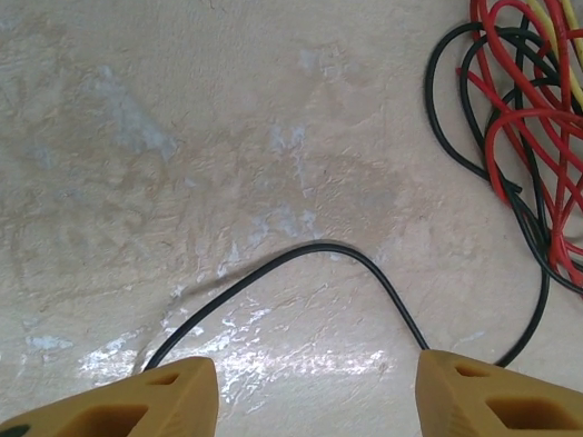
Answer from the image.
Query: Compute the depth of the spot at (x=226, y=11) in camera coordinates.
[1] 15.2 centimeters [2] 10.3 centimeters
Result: [1]
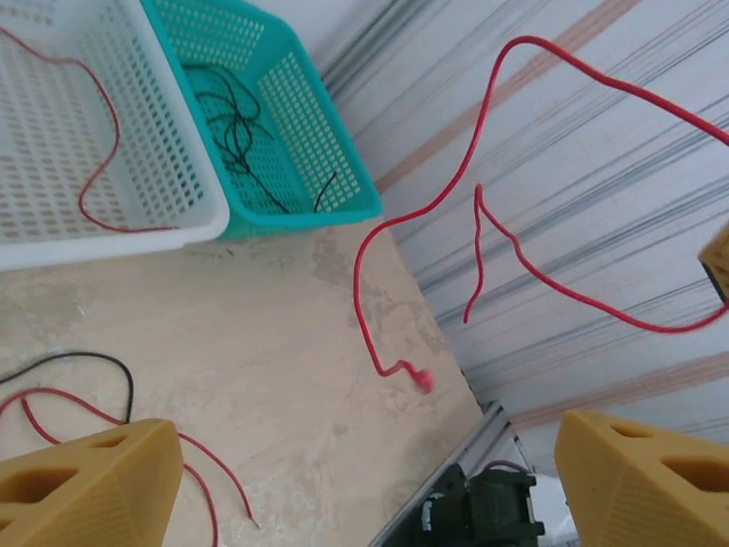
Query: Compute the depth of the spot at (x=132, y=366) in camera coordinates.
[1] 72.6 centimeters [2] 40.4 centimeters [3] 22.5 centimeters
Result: [2]
